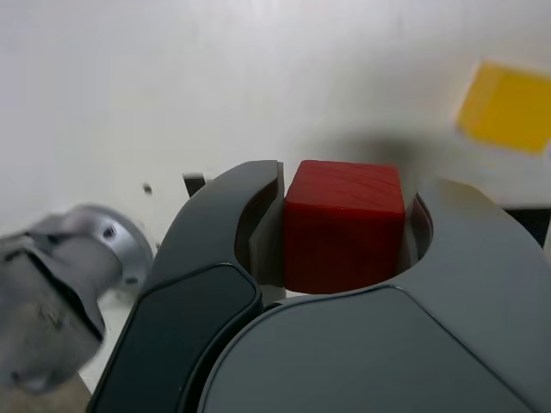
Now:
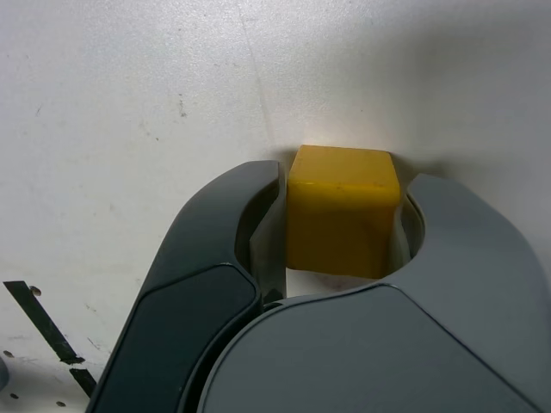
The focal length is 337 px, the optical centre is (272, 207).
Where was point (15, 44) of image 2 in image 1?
out of view
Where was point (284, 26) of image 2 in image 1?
out of view
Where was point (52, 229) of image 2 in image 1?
[249, 125]
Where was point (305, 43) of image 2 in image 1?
out of view
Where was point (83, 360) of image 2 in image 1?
hidden
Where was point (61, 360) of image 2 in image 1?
hidden
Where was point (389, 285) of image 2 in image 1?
on the gripper
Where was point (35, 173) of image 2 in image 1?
[255, 74]
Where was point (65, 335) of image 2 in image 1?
hidden
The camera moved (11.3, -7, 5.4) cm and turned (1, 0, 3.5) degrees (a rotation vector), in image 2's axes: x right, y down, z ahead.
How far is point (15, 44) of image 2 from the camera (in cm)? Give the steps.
Same point in image 1: out of view, so can't triangulate
Estimated depth ≈ 14.9 cm
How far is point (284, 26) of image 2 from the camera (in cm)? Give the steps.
Same point in image 1: out of view, so can't triangulate
Estimated depth ≈ 12.4 cm
